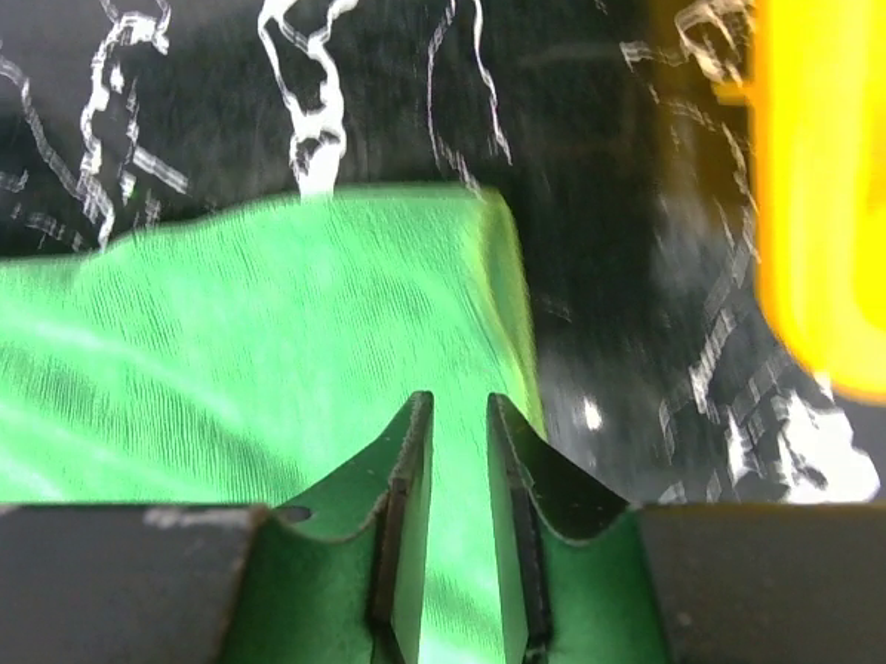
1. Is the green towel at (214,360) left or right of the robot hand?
left
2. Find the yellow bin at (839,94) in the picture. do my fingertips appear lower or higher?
lower
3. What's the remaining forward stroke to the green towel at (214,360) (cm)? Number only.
3.0
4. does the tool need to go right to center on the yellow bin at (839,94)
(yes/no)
yes
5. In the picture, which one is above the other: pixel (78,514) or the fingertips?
the fingertips
